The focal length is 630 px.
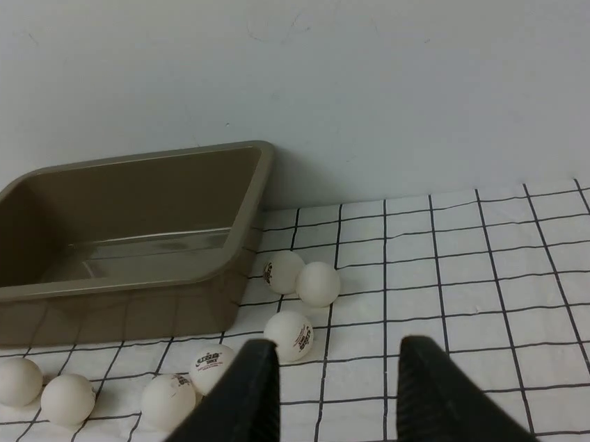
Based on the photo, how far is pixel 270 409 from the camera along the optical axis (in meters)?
0.105

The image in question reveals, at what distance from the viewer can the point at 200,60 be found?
624 mm

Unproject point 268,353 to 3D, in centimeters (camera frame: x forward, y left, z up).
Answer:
(10.8, 0.4, -2.3)

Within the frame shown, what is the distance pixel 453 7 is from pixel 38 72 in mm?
420

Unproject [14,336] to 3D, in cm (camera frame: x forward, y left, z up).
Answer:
(58.9, 25.6, -10.6)

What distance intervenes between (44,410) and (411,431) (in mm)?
458

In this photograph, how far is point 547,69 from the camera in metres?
0.575

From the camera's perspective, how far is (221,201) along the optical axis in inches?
27.12

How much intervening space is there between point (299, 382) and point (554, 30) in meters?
0.377

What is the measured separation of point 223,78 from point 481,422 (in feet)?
1.908

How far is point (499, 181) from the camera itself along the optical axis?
65.0 centimetres

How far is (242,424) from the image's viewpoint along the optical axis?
85 mm

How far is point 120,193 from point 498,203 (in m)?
0.404

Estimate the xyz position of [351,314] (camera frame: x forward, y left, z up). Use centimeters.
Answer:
(54.1, -4.9, -8.1)

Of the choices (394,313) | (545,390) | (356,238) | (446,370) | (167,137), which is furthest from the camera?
(167,137)

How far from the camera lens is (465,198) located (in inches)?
25.56

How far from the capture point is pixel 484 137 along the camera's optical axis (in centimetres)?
62.3

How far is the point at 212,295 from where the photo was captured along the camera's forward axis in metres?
0.521

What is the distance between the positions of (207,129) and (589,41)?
1.236ft

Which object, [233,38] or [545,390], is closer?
[545,390]

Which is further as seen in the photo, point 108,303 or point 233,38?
point 233,38

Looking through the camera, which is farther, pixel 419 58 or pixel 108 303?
pixel 419 58

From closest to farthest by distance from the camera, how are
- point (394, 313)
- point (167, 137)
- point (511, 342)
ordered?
point (511, 342) → point (394, 313) → point (167, 137)
